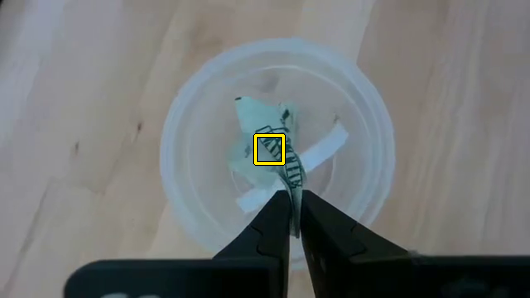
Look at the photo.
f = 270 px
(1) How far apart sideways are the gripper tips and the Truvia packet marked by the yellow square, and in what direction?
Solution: left 0.4 inches
